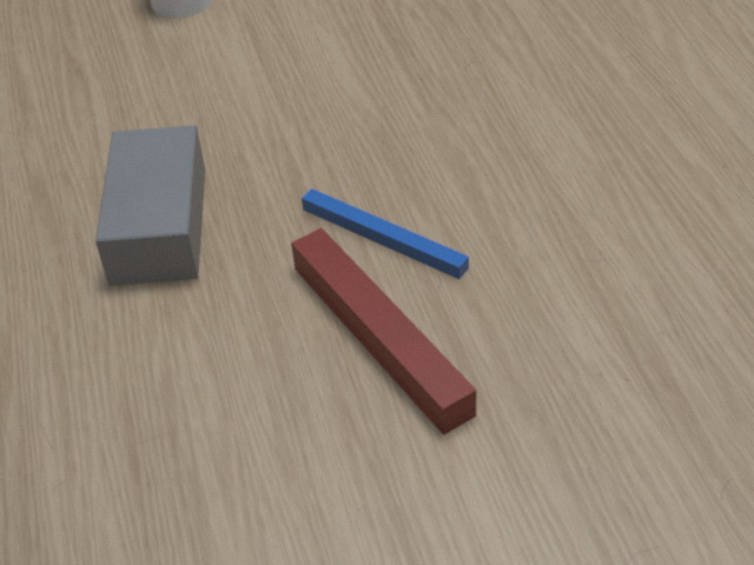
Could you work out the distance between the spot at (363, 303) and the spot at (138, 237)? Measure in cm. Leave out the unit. 11
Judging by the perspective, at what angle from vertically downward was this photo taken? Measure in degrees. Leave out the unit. 44
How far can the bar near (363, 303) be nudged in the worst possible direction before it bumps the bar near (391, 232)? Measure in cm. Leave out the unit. 2
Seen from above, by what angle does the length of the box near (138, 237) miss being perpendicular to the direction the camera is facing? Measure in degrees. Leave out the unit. 87
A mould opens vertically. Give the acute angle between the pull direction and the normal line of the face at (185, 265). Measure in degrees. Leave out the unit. 90
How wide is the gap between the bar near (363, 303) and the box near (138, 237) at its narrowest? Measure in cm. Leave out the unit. 5
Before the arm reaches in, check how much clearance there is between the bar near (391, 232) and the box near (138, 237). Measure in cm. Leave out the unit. 5
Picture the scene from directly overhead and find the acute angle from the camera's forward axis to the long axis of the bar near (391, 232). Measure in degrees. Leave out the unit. 52
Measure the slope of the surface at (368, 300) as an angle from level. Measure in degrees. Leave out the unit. 0
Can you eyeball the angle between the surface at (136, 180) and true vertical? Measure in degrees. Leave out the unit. 90
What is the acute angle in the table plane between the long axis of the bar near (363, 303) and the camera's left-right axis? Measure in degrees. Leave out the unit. 57
